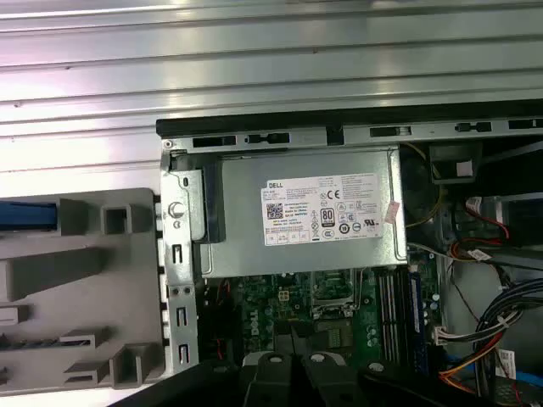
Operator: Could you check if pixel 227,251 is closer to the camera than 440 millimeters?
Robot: yes
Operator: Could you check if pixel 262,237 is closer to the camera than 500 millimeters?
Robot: yes
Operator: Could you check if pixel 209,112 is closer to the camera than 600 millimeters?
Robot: yes
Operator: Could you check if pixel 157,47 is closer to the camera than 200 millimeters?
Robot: no
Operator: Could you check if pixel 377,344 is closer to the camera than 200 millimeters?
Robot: no
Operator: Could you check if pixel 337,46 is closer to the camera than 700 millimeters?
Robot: yes
